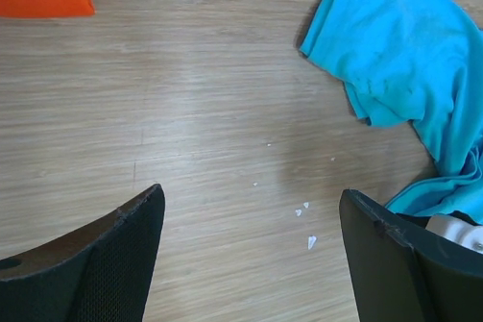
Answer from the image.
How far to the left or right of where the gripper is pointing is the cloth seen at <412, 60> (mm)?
Right 132 millimeters
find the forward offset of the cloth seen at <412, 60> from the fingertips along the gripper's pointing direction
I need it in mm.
179 millimeters
